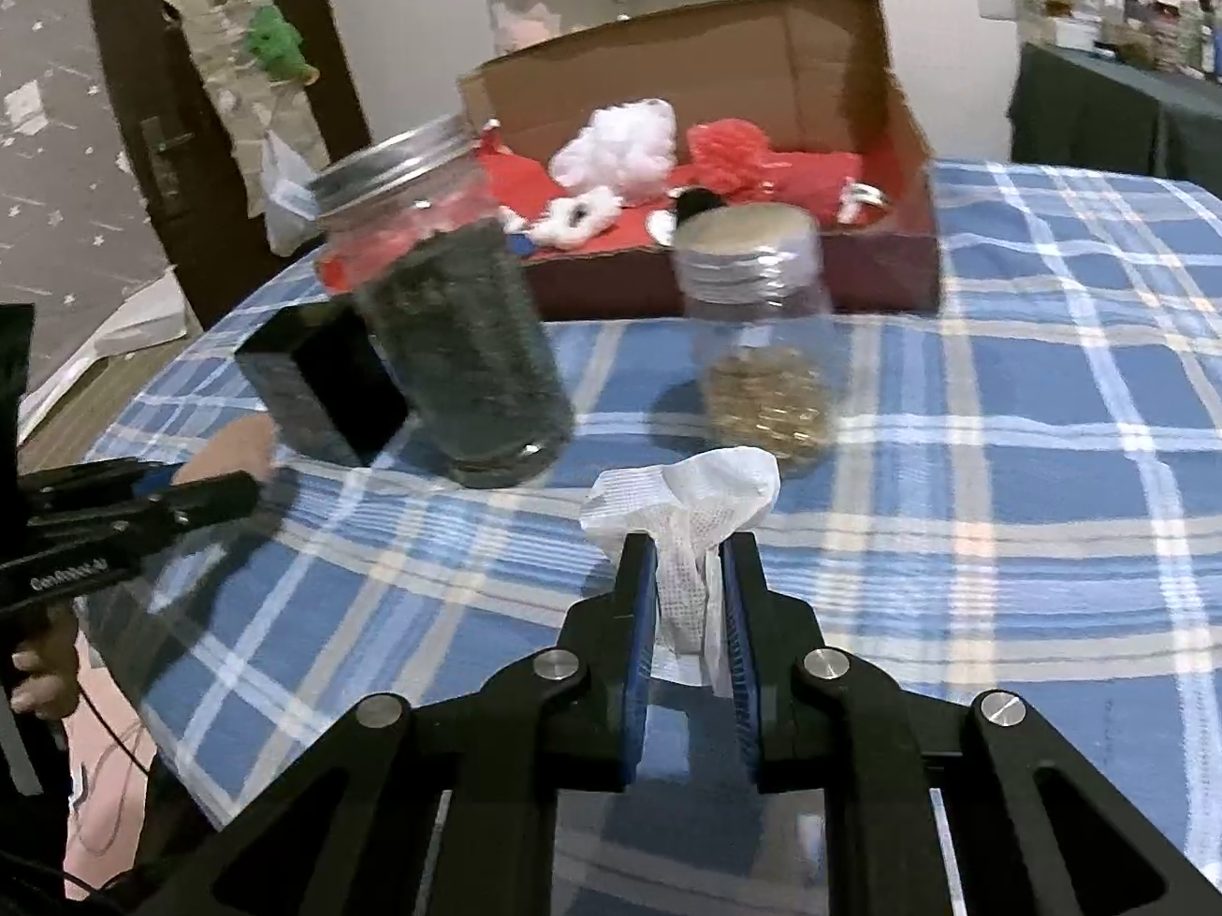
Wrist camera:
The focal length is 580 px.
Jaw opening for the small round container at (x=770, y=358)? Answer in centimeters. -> ~4.1 centimeters
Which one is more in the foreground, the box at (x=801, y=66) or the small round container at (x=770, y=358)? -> The small round container
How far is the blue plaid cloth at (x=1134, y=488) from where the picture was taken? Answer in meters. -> ~0.141 meters
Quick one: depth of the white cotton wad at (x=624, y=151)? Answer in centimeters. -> ~37.2 centimeters
